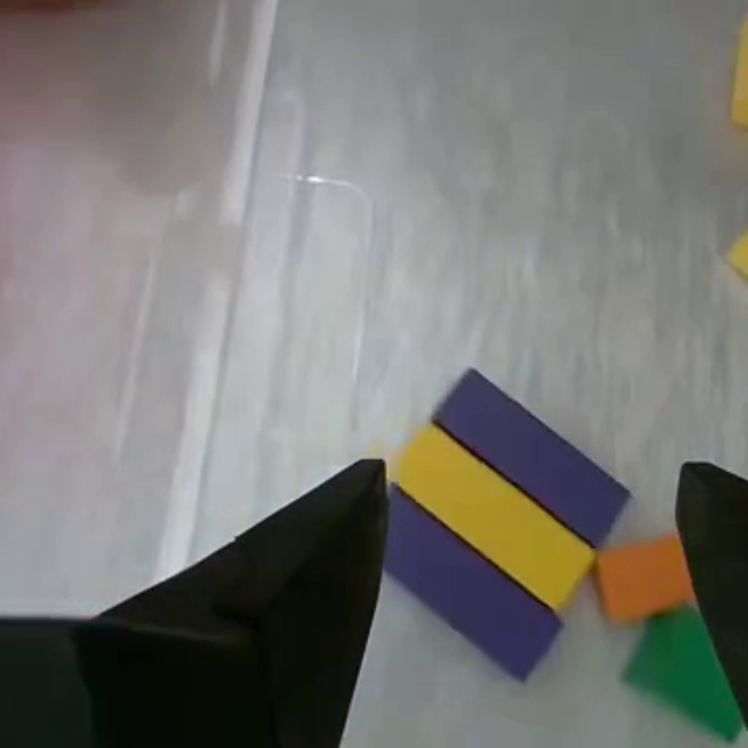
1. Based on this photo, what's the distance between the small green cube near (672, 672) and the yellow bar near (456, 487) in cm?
9.1 cm
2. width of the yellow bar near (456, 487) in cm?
2.4 cm
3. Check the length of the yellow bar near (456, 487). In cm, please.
7.4 cm
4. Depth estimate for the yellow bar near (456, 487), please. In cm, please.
23.5 cm
